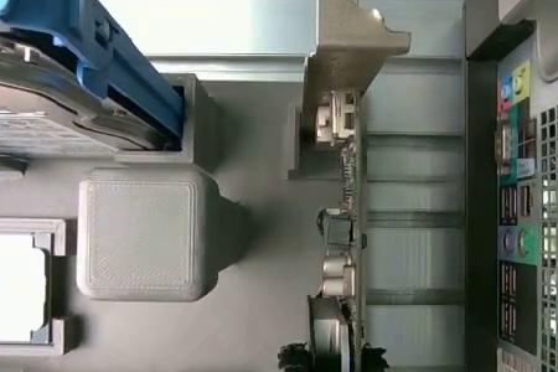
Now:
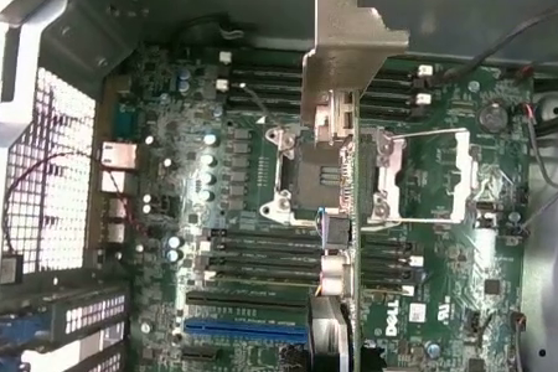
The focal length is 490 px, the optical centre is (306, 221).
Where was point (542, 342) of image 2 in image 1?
out of view
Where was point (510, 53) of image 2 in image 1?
out of view
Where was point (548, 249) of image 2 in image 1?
out of view
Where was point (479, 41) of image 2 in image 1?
out of view
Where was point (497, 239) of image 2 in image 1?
out of view
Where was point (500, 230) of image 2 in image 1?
out of view
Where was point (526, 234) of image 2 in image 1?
out of view
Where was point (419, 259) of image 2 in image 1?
out of view
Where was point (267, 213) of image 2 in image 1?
out of view
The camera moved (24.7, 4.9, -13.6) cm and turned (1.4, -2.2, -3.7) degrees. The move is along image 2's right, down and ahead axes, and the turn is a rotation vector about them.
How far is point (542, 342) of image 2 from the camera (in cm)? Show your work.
Same point in image 1: out of view, so can't triangulate
Estimated depth ≈ 36.6 cm
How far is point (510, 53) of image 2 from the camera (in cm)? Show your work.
Same point in image 1: out of view, so can't triangulate
Estimated depth ≈ 34.4 cm
